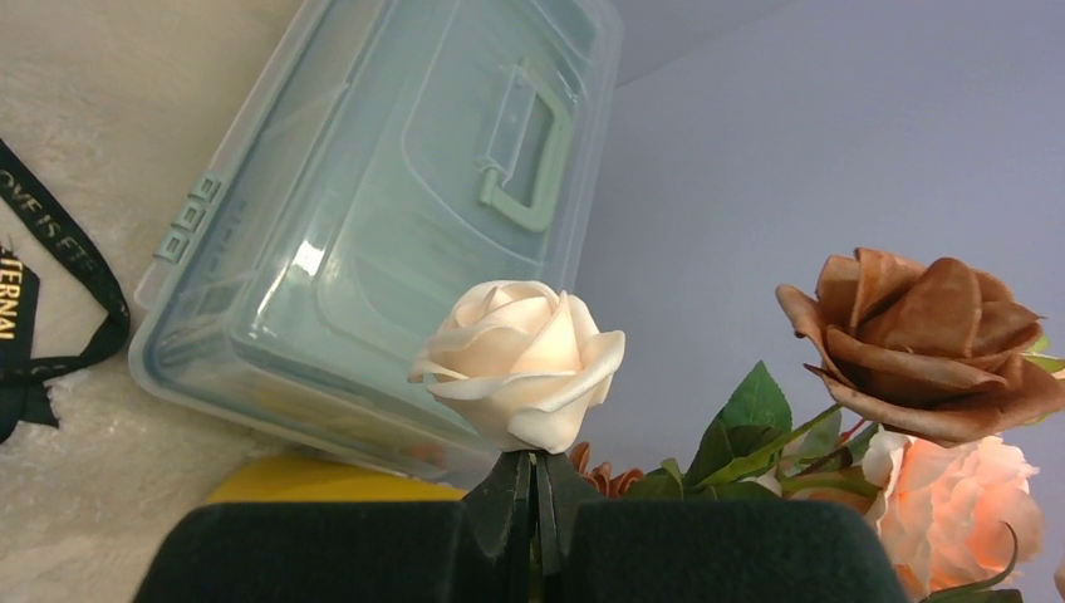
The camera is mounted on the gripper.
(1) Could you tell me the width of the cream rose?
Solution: Approximately 0.037 metres
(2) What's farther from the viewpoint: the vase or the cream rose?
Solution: The vase
